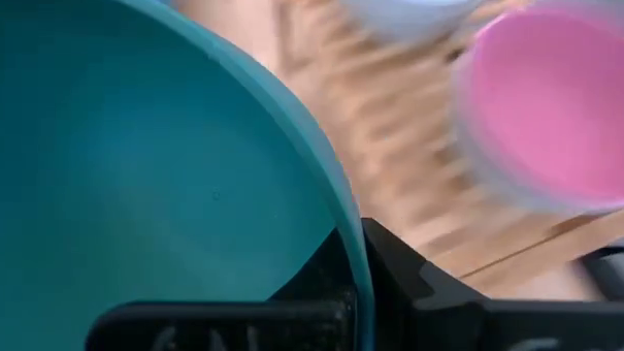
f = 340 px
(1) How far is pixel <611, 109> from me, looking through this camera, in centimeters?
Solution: 23.0
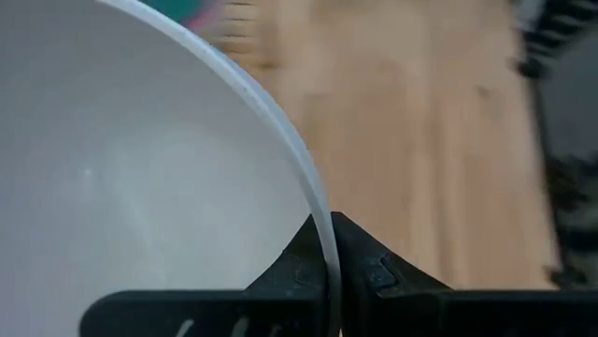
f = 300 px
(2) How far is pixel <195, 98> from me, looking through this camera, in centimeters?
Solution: 11.1
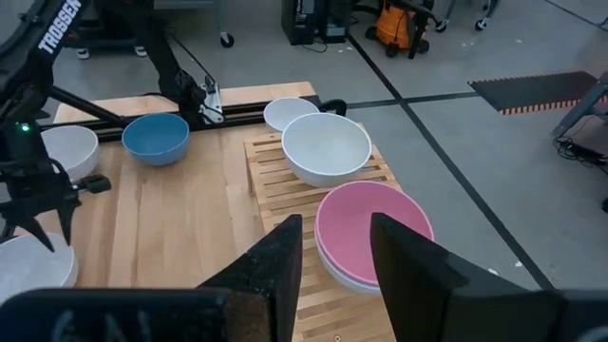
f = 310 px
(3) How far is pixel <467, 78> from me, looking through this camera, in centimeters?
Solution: 282.6
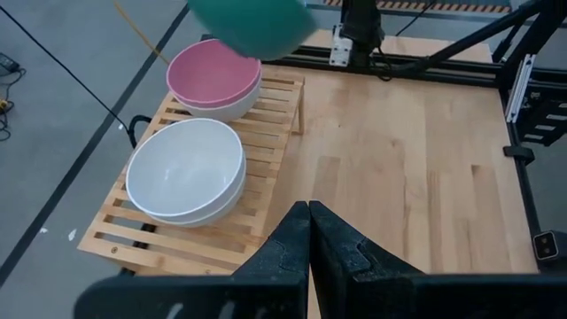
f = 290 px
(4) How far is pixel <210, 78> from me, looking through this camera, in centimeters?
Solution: 48.0
